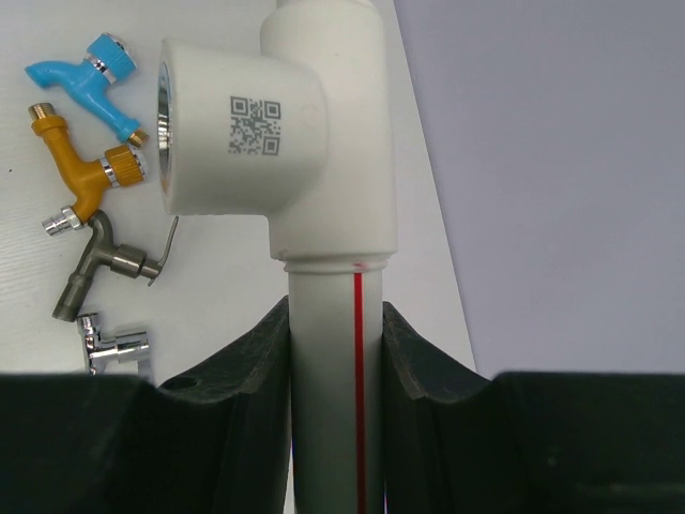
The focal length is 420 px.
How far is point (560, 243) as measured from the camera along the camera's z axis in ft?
1.773

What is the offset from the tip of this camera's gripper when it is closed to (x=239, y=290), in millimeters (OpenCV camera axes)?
(-120, 22, 340)

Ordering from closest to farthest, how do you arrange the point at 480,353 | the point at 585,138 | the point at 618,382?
1. the point at 618,382
2. the point at 585,138
3. the point at 480,353

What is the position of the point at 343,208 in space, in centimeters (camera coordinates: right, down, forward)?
(0.0, -1.1, 9.9)

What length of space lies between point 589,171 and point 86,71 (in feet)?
1.769

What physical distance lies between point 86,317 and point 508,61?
55.5 centimetres

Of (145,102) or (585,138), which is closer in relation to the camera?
(145,102)

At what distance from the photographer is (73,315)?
38.6cm

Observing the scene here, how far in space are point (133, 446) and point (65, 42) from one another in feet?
1.597

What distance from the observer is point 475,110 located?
580 mm

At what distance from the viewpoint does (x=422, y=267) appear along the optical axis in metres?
0.654

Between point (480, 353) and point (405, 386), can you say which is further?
point (480, 353)

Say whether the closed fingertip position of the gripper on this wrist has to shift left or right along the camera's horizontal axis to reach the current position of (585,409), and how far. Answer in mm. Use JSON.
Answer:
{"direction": "right", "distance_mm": 22}

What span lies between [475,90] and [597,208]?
0.223 m

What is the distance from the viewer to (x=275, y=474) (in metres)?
0.088

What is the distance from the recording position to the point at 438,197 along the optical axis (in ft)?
2.216

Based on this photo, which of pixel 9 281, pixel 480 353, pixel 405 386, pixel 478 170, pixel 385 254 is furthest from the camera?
pixel 480 353

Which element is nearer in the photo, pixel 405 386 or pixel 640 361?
pixel 405 386

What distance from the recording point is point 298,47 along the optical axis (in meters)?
0.097

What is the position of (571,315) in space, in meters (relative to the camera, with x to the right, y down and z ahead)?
(0.304, 0.079, 0.559)

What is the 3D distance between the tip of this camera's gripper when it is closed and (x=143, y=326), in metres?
0.354

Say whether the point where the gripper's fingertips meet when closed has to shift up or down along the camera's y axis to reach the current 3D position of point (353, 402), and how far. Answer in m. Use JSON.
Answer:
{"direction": "down", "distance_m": 0.019}

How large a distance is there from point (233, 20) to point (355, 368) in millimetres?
504

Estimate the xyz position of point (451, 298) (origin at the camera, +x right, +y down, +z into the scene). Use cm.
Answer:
(17.7, 6.9, 69.2)

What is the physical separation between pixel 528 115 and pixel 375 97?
0.495 m

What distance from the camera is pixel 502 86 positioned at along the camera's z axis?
537 mm

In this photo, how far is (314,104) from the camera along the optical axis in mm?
92
